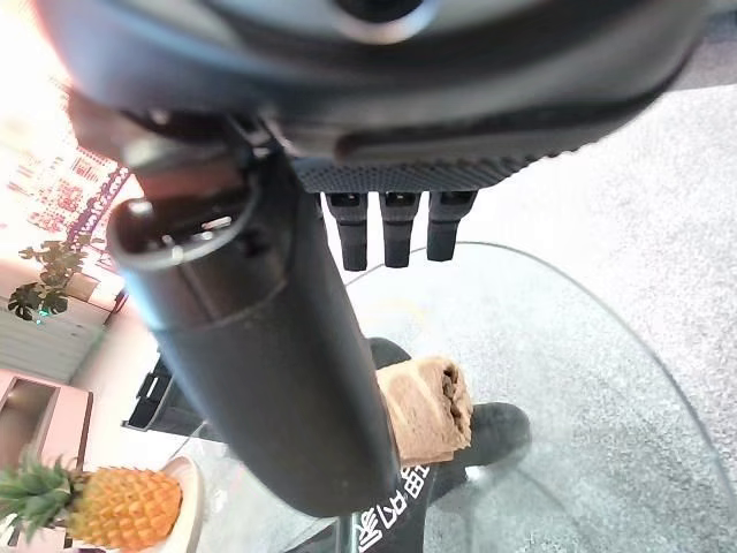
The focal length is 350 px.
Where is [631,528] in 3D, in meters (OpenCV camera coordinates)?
(0.328, 0.298, 0.426)

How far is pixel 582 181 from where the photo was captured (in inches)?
27.36

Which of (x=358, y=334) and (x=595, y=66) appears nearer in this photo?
(x=595, y=66)

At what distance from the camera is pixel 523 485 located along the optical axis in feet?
1.701

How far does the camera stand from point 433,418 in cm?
25.6

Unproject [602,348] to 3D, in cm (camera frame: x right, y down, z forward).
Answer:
(36.0, 9.3, 53.1)

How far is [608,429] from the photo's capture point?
48.1 cm

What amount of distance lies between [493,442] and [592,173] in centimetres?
54.8

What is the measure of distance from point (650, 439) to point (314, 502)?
1.769 ft

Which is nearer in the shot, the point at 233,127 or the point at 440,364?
the point at 233,127

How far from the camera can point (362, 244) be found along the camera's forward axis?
0.148 m

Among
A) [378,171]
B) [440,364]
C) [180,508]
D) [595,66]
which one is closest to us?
[595,66]

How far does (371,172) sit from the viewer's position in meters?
0.075

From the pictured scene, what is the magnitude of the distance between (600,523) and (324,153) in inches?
23.33

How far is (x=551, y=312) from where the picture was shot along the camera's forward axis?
609 millimetres

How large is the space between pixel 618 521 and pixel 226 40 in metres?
0.611

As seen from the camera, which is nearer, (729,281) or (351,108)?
(351,108)

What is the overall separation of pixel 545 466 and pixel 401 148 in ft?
1.945

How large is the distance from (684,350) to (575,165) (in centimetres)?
42.9

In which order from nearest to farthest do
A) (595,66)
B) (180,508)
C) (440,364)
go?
(595,66) → (440,364) → (180,508)

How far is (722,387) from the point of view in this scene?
0.423 meters

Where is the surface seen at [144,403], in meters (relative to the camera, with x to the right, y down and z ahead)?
(-0.547, 0.288, 0.865)

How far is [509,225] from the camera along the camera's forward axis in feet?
2.514
